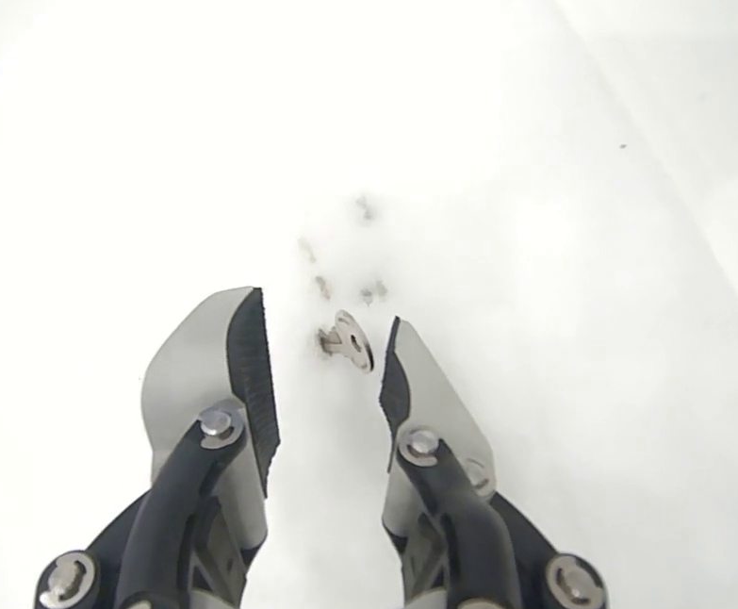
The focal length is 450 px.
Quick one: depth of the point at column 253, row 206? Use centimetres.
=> 16.5 cm
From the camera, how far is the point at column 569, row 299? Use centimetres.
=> 13.7 cm
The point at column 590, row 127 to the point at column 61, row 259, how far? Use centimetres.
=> 21.0 cm
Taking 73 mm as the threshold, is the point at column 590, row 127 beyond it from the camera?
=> Yep
